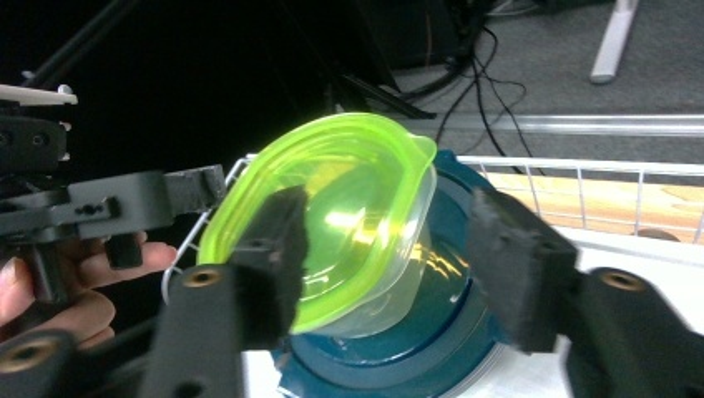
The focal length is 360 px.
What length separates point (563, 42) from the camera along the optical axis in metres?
1.451

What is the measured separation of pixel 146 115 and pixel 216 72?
290 millimetres

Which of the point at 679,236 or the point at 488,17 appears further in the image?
the point at 488,17

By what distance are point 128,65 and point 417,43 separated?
1.192 m

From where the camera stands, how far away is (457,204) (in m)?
0.193

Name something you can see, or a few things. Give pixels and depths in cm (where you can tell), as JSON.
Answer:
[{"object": "blue lid", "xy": [415, 349], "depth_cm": 16.6}, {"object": "green-lidded tub", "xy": [332, 224]}]

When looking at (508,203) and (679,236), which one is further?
(679,236)

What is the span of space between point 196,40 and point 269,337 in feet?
4.157

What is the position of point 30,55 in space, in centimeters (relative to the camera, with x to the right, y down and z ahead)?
(-74.6, -33.4, 83.6)

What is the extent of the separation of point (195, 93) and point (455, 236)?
3.823ft

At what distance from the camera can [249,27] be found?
1287 millimetres

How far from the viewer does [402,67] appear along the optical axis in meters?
1.814

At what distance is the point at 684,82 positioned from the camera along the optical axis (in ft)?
3.662

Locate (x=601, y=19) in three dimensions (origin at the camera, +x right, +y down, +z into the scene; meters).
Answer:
(0.997, -0.716, 1.426)

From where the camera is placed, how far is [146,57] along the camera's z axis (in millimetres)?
1015

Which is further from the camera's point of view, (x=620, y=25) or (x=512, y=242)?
(x=620, y=25)

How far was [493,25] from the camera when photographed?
172.7cm

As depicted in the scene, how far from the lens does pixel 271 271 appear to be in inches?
2.95
